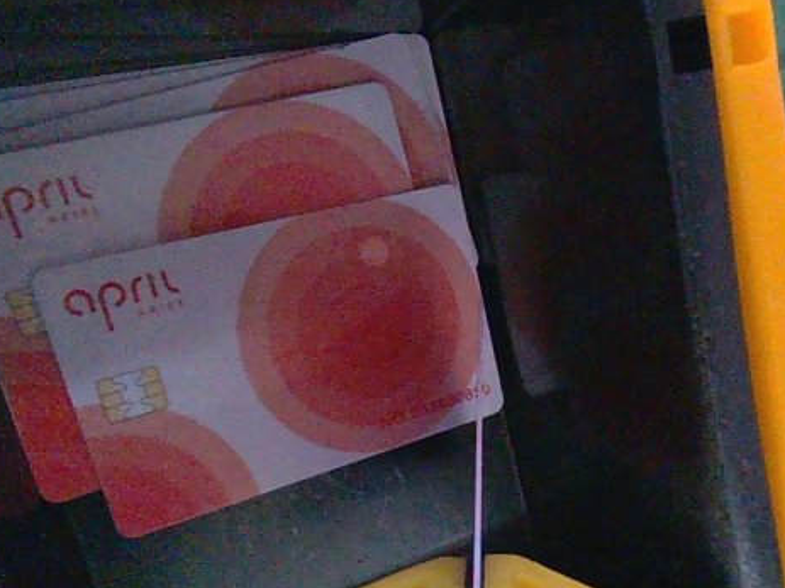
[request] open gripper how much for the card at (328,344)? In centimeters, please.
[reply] Close to 5.3 cm.
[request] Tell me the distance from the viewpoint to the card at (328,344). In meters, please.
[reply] The camera is 0.141 m from the card at (328,344).
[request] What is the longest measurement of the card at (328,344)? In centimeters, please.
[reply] Roughly 8.4 cm.
